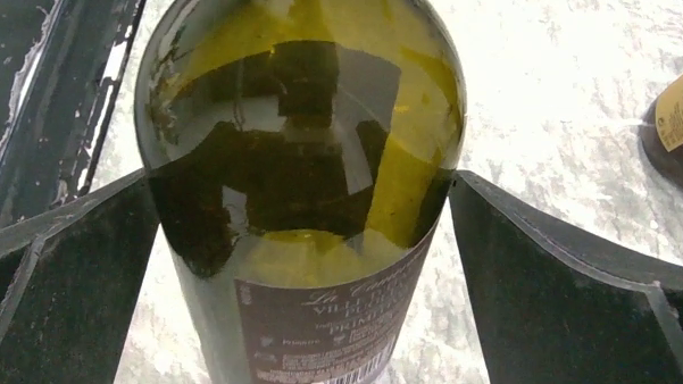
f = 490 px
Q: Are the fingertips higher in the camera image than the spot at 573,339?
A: yes
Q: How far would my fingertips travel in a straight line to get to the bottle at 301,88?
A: 6.6 centimetres
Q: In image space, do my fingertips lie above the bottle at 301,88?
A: no
